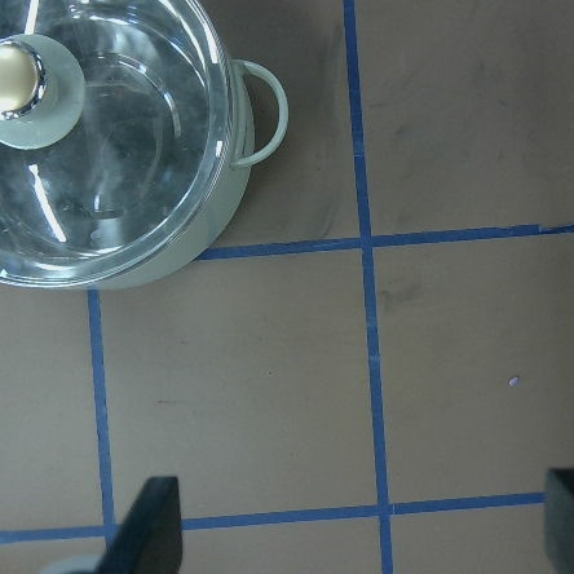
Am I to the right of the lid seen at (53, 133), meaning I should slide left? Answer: yes
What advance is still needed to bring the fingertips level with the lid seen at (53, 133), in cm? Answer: approximately 20.6 centimeters
